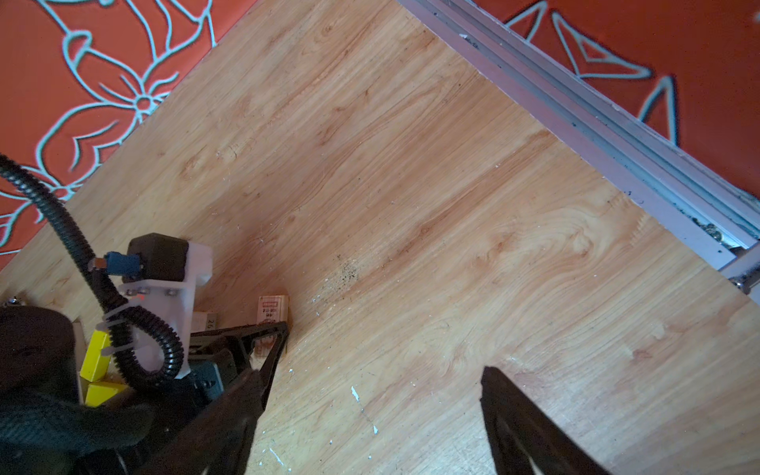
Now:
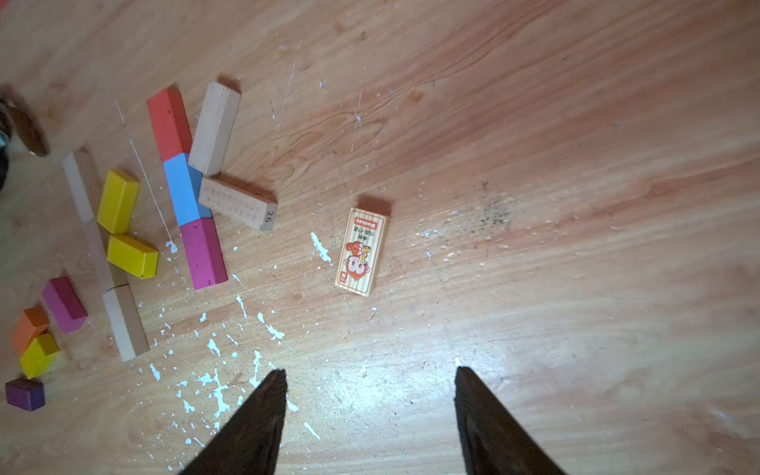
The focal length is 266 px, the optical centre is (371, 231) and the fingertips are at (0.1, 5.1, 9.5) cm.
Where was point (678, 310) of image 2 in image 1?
[461, 296]
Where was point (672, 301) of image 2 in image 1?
[456, 291]
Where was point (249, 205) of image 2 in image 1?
[196, 319]
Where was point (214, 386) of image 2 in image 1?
out of view
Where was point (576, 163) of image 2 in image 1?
[381, 228]
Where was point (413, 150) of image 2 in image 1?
[295, 250]
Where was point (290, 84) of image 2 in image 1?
[220, 233]
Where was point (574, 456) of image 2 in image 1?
[448, 438]
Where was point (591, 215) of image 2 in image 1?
[398, 255]
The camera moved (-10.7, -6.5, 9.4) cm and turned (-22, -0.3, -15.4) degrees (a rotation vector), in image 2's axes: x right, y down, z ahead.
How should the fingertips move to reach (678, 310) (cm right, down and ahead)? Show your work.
Same point in image 1: (461, 296)
Lens distortion: small
Corrected for the turn = (461, 296) rotated by (22, 0.3, 15.4) degrees = (453, 215)
Disparity in x = 453 - 678 = -225 px
Pixels from centre = 453 - 371 = 82 px
Depth = (focal length × move right - pixels from centre × move ahead) / disparity = (266 × (-10.7) - 82 × 9.4) / (-225) = (-2846.2 - 770.8) / (-225) = -3617 / (-225) = 16.1 cm
Right of the camera ≈ 18.6 cm
Down from the camera ≈ 4.5 cm
Offset = (right, down, depth) - fingertips = (18.6, 4.5, 16.1) - (0.1, 5.1, 9.5) = (18.5, -0.6, 6.6) cm
Between the fingers? no
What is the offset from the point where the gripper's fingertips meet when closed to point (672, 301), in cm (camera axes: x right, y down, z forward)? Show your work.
Same point in image 1: (456, 291)
Lens distortion: small
Corrected for the turn = (456, 291) rotated by (22, 0.3, 15.4) degrees = (450, 209)
Disparity in x = 450 - 672 = -222 px
Pixels from centre = 450 - 371 = 79 px
Depth = (focal length × move right - pixels from centre × move ahead) / disparity = (266 × (-10.7) - 79 × 9.4) / (-222) = (-2846.2 - 742.6) / (-222) = -3588.8 / (-222) = 16.2 cm
Right of the camera ≈ 18.3 cm
Down from the camera ≈ 4.0 cm
Offset = (right, down, depth) - fingertips = (18.3, 4.0, 16.2) - (0.1, 5.1, 9.5) = (18.2, -1.1, 6.7) cm
Between the fingers? no
